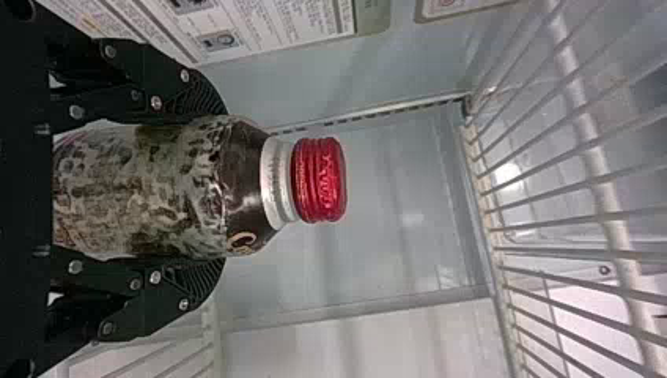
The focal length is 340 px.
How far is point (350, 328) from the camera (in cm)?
32.6
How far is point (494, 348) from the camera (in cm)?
30.5
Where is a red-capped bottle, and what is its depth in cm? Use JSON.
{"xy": [191, 191], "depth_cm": 12.9}
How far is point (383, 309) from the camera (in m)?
0.338
